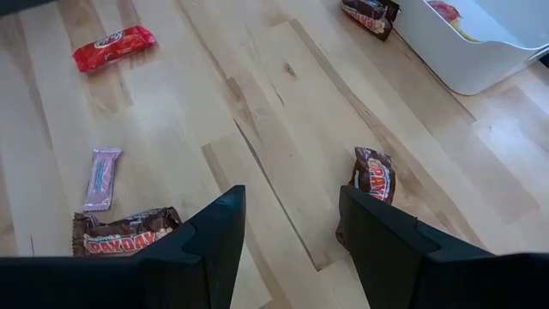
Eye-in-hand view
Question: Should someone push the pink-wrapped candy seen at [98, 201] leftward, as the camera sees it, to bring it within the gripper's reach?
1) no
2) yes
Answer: 1)

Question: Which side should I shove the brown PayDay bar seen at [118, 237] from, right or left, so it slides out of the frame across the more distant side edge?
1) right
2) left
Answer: 2)

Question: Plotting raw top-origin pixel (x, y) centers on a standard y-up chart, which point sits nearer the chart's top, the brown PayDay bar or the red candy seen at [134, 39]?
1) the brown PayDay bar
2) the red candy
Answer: 1)

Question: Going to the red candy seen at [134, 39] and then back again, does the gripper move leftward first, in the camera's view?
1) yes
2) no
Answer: 1)

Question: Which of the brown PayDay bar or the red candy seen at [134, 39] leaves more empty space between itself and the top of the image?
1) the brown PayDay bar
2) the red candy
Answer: 1)

